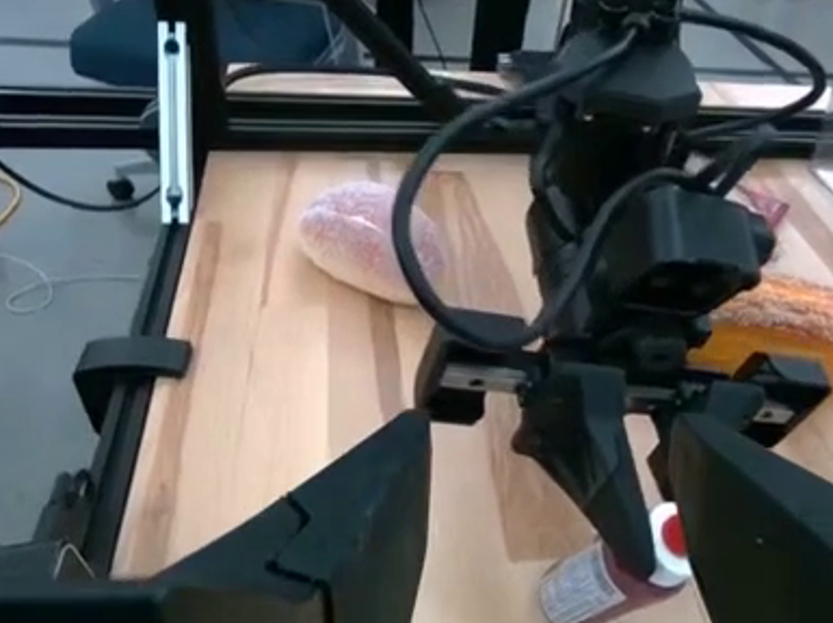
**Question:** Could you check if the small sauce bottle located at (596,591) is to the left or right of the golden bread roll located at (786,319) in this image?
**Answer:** left

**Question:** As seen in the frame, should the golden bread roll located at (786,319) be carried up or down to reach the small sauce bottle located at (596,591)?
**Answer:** down

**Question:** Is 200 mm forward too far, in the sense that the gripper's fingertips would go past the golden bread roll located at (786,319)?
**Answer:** No.

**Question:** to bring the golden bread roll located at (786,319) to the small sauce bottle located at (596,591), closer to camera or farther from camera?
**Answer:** closer

